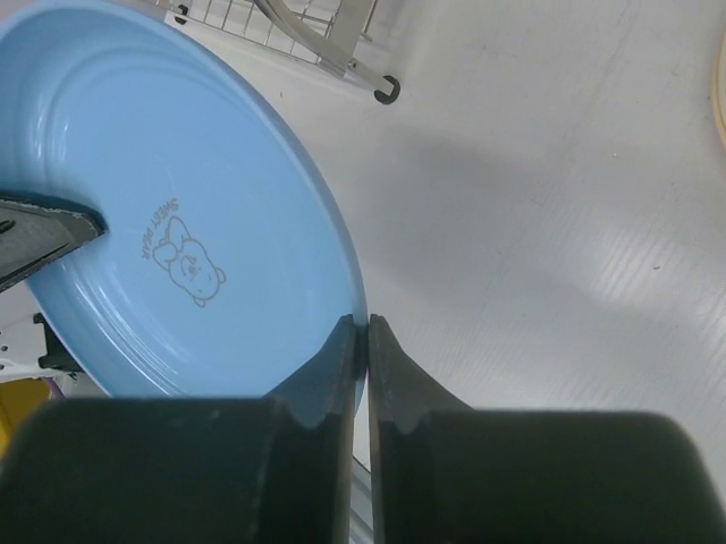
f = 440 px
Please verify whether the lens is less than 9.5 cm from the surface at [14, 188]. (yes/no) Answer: no
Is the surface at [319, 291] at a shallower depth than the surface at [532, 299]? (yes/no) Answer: yes
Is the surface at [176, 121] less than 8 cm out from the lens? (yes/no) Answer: no
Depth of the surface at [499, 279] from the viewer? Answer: ~32.7 cm
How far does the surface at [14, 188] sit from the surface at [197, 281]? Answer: ~9.9 cm
